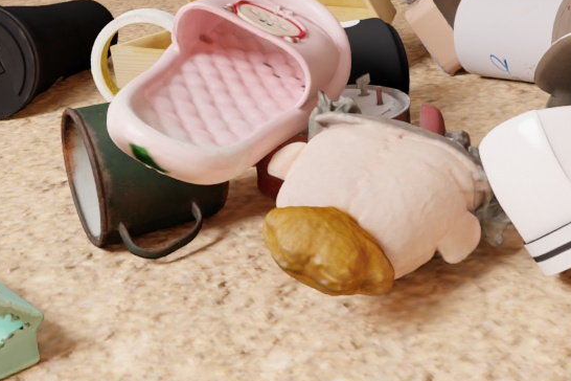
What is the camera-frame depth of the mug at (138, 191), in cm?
57.9
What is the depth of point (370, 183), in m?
0.459
